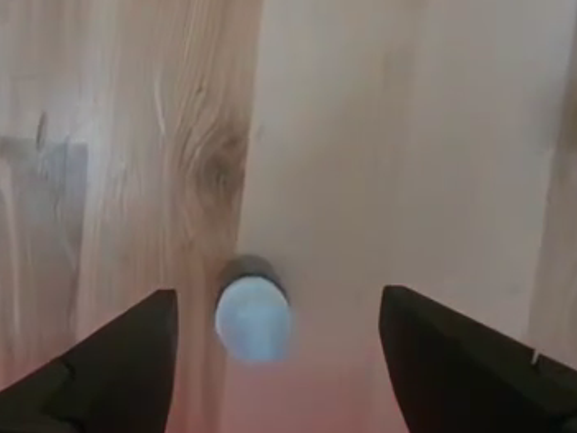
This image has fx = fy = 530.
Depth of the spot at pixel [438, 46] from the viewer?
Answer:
0.154 metres
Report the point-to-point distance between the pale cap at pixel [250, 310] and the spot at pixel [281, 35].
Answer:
0.077 metres
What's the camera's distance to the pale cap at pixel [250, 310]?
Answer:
0.120 metres
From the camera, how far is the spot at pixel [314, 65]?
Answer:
0.150 metres
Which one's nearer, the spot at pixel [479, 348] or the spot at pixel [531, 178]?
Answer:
The spot at pixel [479, 348]
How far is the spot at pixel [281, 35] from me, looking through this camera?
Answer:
0.148 metres
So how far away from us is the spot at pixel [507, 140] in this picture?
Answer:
0.160 metres
